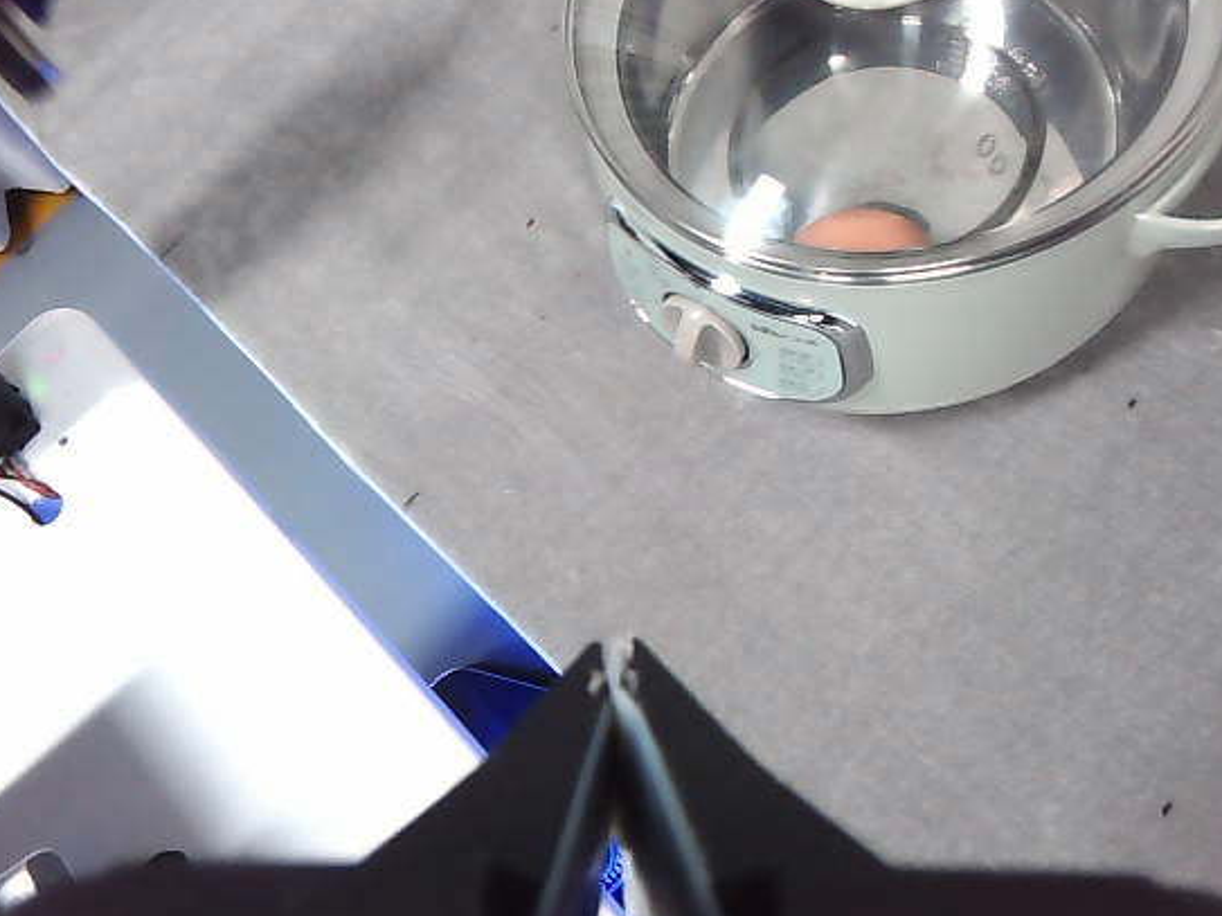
1. Is the claim 'the lid @ (815, 136) is not on the left side of the photo' correct?
yes
2. Would the horizontal pixel coordinate of the centre be smaller than that of the pot @ (1020, 120)?
yes
